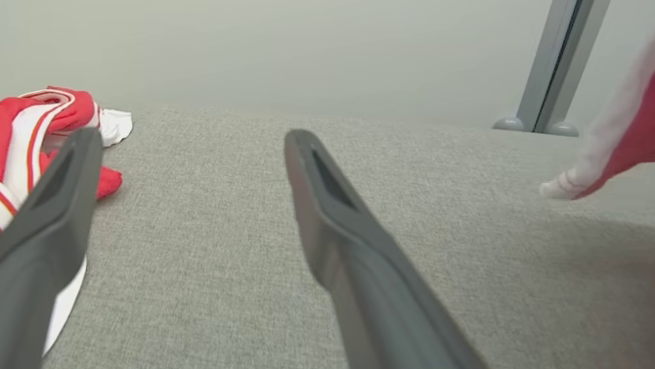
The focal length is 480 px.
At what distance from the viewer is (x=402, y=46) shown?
696 millimetres

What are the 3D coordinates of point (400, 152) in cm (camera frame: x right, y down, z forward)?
(5.5, -2.6, 40.1)

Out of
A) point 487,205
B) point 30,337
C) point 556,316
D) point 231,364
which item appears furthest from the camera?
point 487,205

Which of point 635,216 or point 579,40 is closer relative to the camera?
point 635,216

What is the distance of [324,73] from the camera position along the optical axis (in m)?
0.719

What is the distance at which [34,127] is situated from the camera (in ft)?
0.945

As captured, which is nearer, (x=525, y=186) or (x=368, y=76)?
(x=525, y=186)

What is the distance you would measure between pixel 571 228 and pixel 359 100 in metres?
0.443

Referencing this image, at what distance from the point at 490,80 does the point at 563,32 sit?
106mm

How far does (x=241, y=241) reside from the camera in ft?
0.943

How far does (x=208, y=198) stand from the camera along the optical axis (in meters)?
0.319

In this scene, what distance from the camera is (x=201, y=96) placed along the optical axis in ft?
2.413

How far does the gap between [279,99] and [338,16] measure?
6.14 inches

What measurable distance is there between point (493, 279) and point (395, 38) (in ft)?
1.545

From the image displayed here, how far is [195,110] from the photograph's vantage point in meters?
0.437

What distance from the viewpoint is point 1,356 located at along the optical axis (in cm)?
5.7

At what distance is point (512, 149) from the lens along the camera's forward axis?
0.428 metres

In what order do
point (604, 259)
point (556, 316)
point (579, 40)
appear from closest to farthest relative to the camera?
point (556, 316), point (604, 259), point (579, 40)

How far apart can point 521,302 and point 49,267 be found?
0.833 feet

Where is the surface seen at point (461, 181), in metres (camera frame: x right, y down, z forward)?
(0.092, -0.004, 0.372)

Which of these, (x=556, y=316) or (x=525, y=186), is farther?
(x=525, y=186)

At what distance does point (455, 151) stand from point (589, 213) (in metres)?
0.099

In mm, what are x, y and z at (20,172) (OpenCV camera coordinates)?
(-178, -4, 252)
